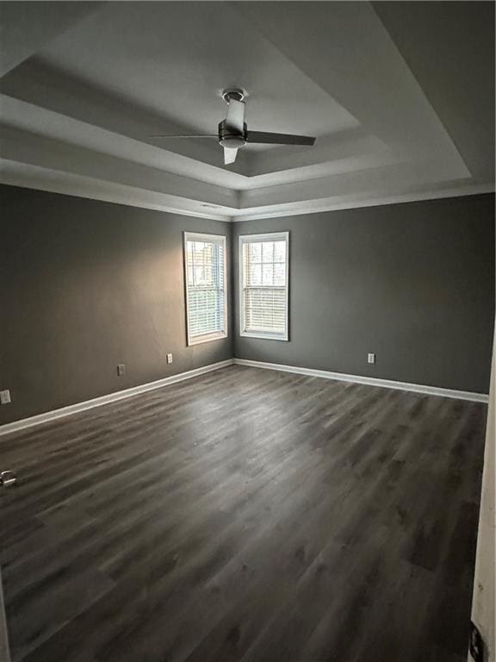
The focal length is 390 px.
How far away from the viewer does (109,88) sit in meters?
2.62

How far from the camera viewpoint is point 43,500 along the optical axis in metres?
2.66

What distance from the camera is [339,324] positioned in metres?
5.51

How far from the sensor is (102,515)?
2.48 meters

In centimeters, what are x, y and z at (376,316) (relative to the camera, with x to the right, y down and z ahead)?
(173, -19, 519)

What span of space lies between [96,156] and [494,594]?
3925mm

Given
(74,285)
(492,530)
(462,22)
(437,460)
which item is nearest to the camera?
(492,530)

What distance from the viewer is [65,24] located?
154 cm

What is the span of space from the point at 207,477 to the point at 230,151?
247cm

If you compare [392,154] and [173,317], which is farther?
[173,317]

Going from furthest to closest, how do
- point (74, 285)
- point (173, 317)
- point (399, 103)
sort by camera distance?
1. point (173, 317)
2. point (74, 285)
3. point (399, 103)

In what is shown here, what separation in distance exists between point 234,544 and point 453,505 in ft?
4.85

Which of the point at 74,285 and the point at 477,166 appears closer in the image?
the point at 477,166

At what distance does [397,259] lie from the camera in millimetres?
4949

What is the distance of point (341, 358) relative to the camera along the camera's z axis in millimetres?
5531

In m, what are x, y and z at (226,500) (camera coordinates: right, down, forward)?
(-0.15, 1.16, 2.65)

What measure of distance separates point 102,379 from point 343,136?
368cm

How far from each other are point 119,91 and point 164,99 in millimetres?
317

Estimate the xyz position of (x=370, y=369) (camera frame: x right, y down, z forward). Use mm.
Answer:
(1691, 528, 5316)

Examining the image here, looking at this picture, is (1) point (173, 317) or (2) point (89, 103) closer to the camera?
(2) point (89, 103)

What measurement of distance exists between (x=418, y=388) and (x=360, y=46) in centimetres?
421

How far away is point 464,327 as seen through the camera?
181 inches

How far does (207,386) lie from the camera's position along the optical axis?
17.5 feet
